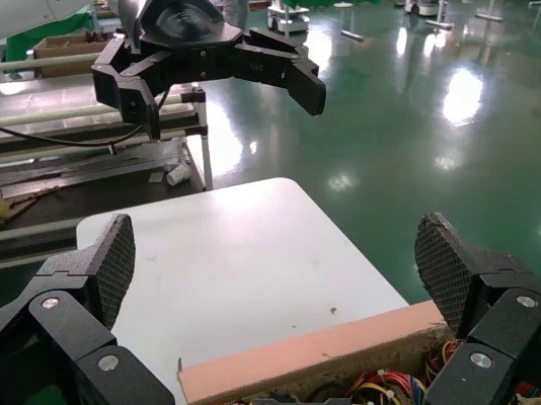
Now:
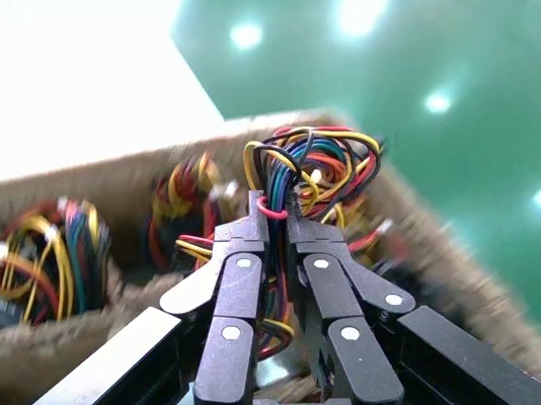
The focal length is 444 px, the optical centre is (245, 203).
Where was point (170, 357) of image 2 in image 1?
on the gripper
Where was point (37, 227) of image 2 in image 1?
[374, 388]
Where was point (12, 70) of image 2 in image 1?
[224, 254]
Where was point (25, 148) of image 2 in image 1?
[248, 317]
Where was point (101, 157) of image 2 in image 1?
[394, 338]
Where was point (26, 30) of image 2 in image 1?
[226, 222]
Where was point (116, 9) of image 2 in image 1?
[286, 198]
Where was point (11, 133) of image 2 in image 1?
[235, 305]
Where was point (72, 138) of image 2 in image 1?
[280, 307]
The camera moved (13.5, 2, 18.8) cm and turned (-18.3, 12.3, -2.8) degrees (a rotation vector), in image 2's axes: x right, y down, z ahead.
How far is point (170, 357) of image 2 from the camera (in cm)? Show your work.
In image 1: it moves with the camera, so can't triangulate
Depth ≈ 9.3 cm
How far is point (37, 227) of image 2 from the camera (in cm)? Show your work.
In image 1: (374, 388)
Lens distortion: small
Corrected for the turn = (374, 388) rotated by (18.3, -12.3, 2.8) degrees = (264, 236)
Parallax in x = 264 - 37 = 227 px
Pixels from centre = 264 - 245 = 19 px
Depth = (focal length × move right - pixels from centre × move ahead) / parallax = (444 × 13.5 - 19 × 18.8) / 227 = (5994 - 357.2) / 227 = 5636.8 / 227 = 24.8 cm
